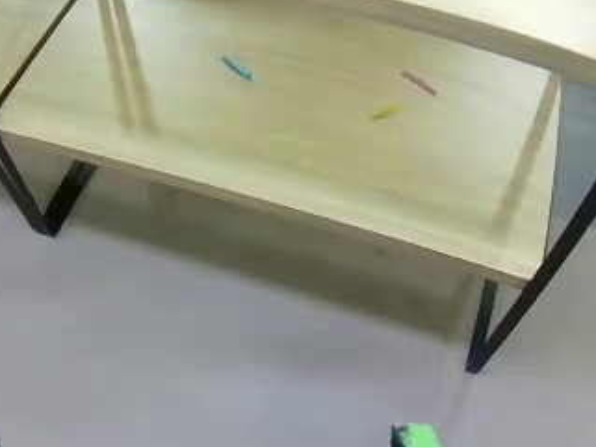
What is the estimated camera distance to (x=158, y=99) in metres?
0.47

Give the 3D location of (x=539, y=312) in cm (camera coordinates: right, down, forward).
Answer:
(21.3, 7.5, 56.2)

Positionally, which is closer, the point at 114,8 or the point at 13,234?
the point at 114,8

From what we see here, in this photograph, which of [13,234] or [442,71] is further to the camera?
[13,234]

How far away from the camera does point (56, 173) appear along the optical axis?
0.63 metres

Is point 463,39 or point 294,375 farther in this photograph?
point 294,375

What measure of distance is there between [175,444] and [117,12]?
1.158ft

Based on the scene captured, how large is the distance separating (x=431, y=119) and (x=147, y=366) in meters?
0.30

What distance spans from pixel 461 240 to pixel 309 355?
7.26 inches

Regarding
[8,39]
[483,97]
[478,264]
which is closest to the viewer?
[478,264]

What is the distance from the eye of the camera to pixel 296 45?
49.5 centimetres

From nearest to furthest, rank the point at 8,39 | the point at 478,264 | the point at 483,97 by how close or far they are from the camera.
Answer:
the point at 478,264 < the point at 483,97 < the point at 8,39

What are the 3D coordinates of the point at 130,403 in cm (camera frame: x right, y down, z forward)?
(-13.2, 14.5, 51.6)

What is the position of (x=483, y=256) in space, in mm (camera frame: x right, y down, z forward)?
(116, 20, 408)

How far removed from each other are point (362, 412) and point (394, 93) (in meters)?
0.24

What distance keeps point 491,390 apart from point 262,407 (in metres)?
0.19

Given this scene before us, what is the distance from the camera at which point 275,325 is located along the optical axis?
55.3 centimetres

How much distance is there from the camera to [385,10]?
10.50 inches

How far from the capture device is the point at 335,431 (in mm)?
509

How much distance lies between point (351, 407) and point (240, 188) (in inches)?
8.16

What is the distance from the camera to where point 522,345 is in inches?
21.51

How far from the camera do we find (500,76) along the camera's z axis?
0.48 metres

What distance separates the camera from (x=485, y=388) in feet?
1.73
